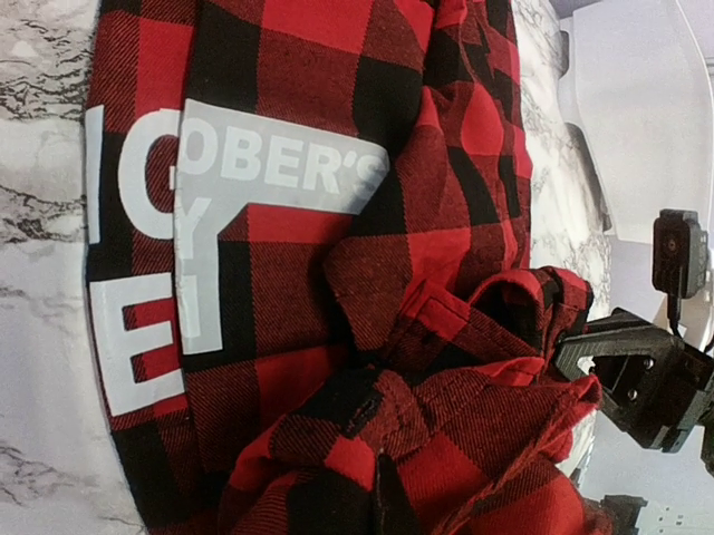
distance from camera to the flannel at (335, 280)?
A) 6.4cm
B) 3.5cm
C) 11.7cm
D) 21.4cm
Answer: C
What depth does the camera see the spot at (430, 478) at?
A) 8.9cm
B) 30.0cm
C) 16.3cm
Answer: A
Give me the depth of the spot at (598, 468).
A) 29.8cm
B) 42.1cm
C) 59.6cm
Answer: C
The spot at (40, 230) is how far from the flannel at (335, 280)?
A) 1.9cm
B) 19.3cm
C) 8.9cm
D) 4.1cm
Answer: C
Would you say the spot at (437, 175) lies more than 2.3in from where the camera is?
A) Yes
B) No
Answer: A
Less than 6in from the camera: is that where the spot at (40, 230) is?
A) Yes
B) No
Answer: A
